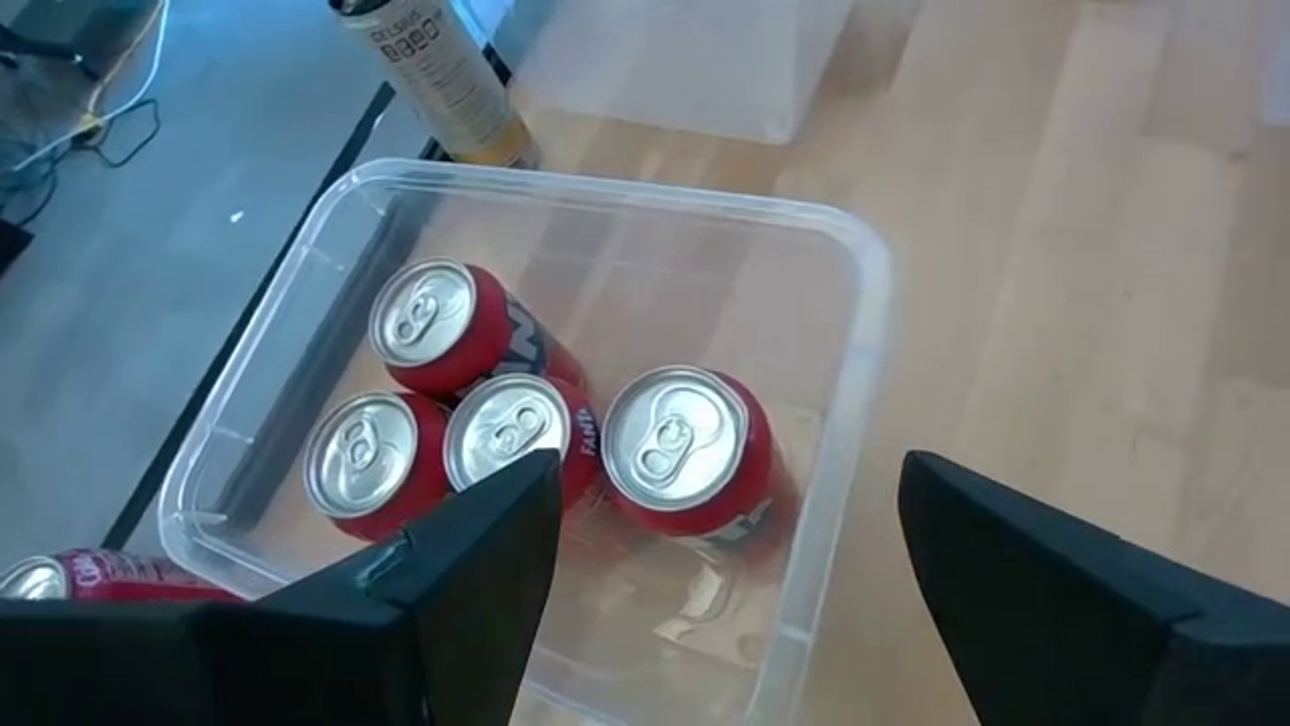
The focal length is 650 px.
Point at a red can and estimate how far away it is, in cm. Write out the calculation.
Position in the image: (454, 333)
Endpoints: (369, 337), (536, 321)
Size in the image = sqrt((536 - 369)**2 + (337 - 321)**2) = 168 px
Physical size ~ 7.5 cm
Distance from the camera = focal length * physical size / size in the image = 650 * 7.5 / 168 = 29.0 cm
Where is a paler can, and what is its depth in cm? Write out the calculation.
Position in the image: (700, 482)
Endpoints: (614, 492), (770, 431)
Size in the image = sqrt((770 - 614)**2 + (492 - 431)**2) = 168 px
Physical size ~ 5.9 cm
Distance from the camera = focal length * physical size / size in the image = 650 * 5.9 / 168 = 22.8 cm
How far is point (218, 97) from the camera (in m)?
2.192
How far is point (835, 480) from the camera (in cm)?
19.1
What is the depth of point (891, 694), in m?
0.293
